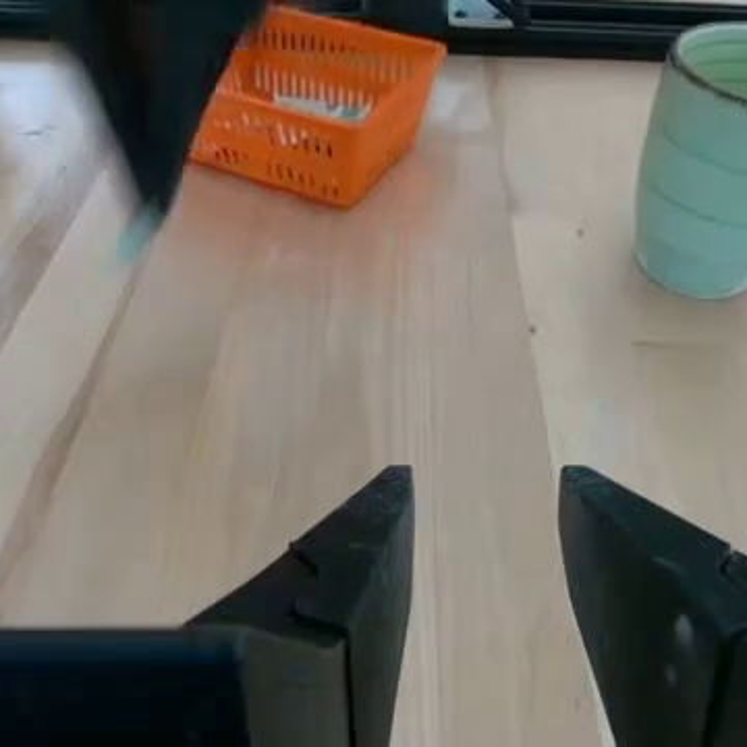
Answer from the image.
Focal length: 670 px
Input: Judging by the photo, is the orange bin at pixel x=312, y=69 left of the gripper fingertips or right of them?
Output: left
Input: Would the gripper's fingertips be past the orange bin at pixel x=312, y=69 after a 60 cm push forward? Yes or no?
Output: yes
